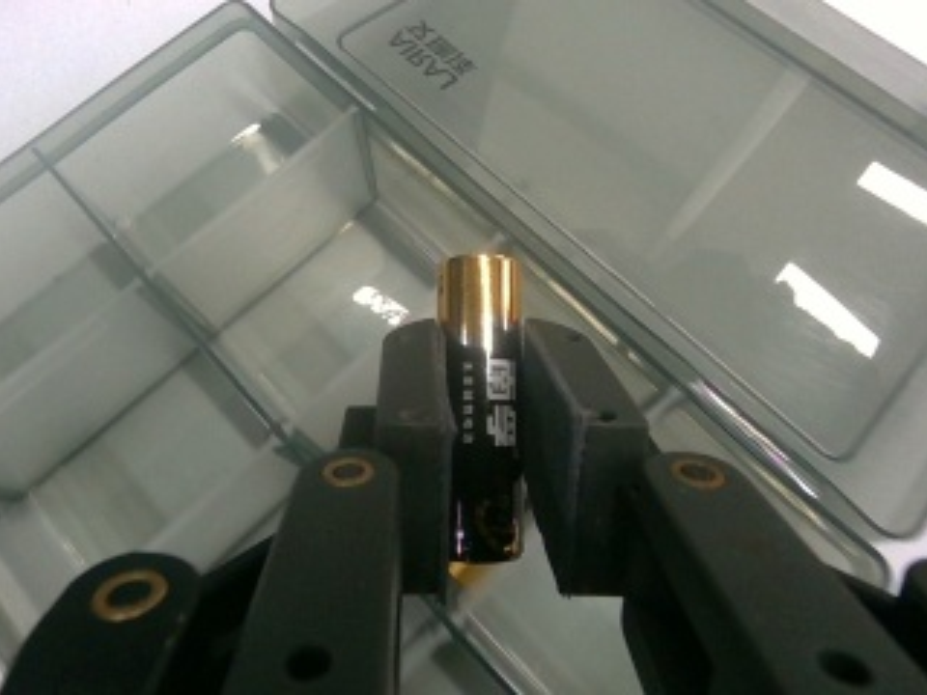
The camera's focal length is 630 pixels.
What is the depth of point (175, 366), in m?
0.17
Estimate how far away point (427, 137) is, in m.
0.15
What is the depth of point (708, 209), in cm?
18.0
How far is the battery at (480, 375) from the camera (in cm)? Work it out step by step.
Physical size ≈ 4.8 cm
Endpoints: (480, 256), (480, 563)
Size in the image = 563 - 256 = 307 px
Depth = focal length · physical size / size in the image = 630 · 4.8 / 307 = 9.9 cm
